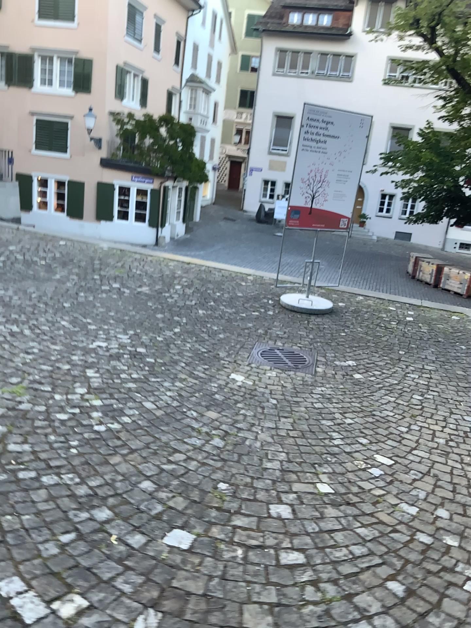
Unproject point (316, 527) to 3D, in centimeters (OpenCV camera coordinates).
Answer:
(33, 90, 216)

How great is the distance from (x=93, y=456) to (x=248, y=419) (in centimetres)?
103

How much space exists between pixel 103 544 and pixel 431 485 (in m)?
1.63

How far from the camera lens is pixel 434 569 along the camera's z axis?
199cm

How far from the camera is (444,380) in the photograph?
14.3 ft

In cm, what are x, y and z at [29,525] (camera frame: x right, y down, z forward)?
(-74, 79, 191)

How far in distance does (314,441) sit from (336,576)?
1123mm

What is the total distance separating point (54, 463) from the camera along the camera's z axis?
2.34m

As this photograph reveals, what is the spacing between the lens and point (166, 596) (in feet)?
5.58

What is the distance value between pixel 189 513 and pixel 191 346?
236 centimetres

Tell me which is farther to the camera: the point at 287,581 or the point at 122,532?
the point at 122,532

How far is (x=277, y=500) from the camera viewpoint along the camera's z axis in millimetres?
2322

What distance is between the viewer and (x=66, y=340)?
4.08 m

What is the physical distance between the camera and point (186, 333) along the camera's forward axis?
476cm

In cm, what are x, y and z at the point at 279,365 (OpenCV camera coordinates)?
(37, 47, 429)

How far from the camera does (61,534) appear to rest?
1.89 metres

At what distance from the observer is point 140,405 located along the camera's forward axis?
3.12 meters

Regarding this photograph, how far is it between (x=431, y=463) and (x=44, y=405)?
7.04ft

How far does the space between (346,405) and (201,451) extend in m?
1.33
